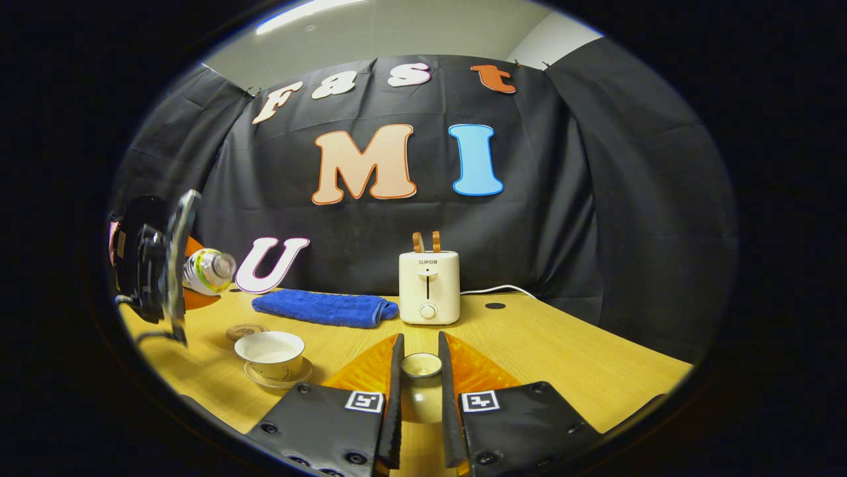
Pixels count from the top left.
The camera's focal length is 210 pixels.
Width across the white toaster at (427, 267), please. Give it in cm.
About 13.1 cm across.
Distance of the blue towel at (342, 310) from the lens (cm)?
45.8 cm from the camera.
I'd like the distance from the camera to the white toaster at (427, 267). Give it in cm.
I'd say 43.0 cm.
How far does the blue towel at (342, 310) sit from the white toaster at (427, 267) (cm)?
approx 24.2 cm
